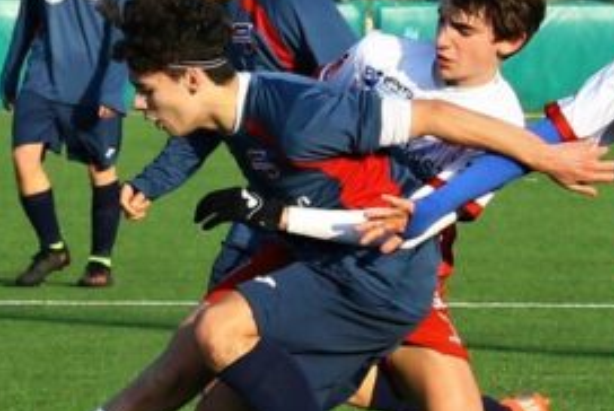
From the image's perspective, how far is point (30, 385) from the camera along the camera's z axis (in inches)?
938

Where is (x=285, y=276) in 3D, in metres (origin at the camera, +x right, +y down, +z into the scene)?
(-0.05, 0.18, 14.97)

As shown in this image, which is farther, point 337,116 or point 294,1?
point 294,1

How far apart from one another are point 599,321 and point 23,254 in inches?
229

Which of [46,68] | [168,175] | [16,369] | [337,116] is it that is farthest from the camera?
[46,68]

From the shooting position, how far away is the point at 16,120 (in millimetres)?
30524

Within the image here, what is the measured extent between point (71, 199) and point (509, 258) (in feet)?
20.0

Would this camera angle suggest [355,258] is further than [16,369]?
No

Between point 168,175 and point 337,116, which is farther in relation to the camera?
point 168,175

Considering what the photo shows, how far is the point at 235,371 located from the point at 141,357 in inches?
425

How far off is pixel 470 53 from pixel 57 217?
1819 centimetres

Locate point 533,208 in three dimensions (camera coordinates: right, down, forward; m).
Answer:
(1.44, 0.02, 37.98)

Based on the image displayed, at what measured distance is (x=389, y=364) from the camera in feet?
52.3

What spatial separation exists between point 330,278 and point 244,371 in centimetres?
45

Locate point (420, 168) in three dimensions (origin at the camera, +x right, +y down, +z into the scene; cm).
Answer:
(30, -10, 1574)

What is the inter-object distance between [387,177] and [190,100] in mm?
761

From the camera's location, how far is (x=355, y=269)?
14968 millimetres

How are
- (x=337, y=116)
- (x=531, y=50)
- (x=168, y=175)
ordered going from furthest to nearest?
(x=531, y=50), (x=168, y=175), (x=337, y=116)

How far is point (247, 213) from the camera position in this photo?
572 inches

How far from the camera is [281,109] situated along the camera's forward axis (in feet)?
47.9

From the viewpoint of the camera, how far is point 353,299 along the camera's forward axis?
1499cm

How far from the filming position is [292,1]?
18.1m

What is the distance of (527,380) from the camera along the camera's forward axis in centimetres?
2441
